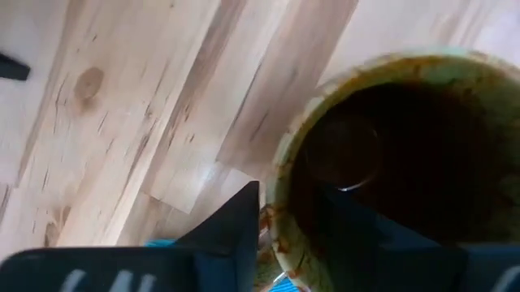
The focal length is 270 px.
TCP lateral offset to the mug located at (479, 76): right 6 centimetres
